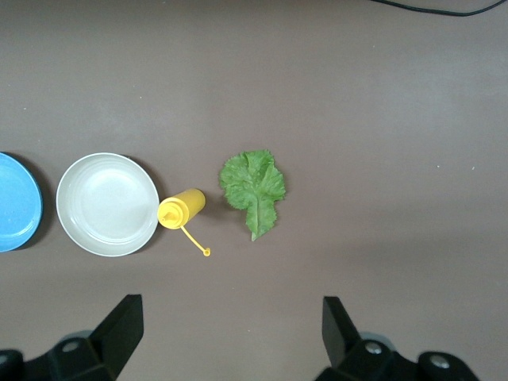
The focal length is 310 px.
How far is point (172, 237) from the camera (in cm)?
60.5
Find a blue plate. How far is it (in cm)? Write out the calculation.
Location: (16, 202)
Endpoints: (21, 163), (21, 245)
Size in pixels = 245 - 163 = 82 px
Real size ≈ 16.0 cm
Depth = focal length * real size / size in pixels = 310 * 16.0 / 82 = 60.5 cm
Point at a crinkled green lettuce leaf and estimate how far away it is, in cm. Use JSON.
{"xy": [254, 189], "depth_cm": 56.7}
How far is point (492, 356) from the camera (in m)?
0.62
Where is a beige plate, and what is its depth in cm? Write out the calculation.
Location: (108, 203)
Endpoints: (103, 255), (111, 153)
Size in pixels = sqrt((111 - 103)^2 + (255 - 153)^2) = 102 px
Real size ≈ 19.8 cm
Depth = focal length * real size / size in pixels = 310 * 19.8 / 102 = 60.2 cm
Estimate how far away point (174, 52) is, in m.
0.56
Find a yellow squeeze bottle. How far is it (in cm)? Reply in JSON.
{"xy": [181, 209], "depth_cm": 44.6}
